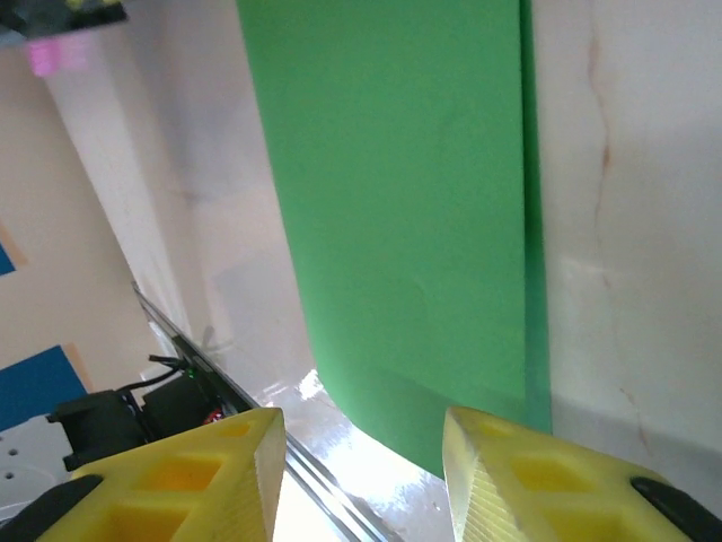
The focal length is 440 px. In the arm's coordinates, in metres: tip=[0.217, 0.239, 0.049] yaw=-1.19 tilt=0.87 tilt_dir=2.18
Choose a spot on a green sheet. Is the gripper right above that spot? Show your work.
Green sheet: pixel (389, 98)
Going straight down, the gripper lands at: (480, 342)
Gap right in the picture ≈ -0.037 m
Gap up in the picture ≈ 0.053 m
Picture right, in the arm's axes = (cos(yaw), sin(yaw)) = (cos(-1.19), sin(-1.19)) = (0.372, -0.928)
Picture up, in the arm's axes = (-sin(yaw), cos(yaw)) = (0.928, 0.372)
Move = gap right × picture right + gap up × picture up = -0.037 × (0.372, -0.928) + 0.053 × (0.928, 0.372) = (0.035, 0.054) m
New position = tip + move = (0.217, 0.239) + (0.035, 0.054) = (0.252, 0.293) m
Distance to move = √(0.035² + 0.054²) = 0.064 m
Lined up (within 0.02 m)? 0.064 ≥ 0.02, so no
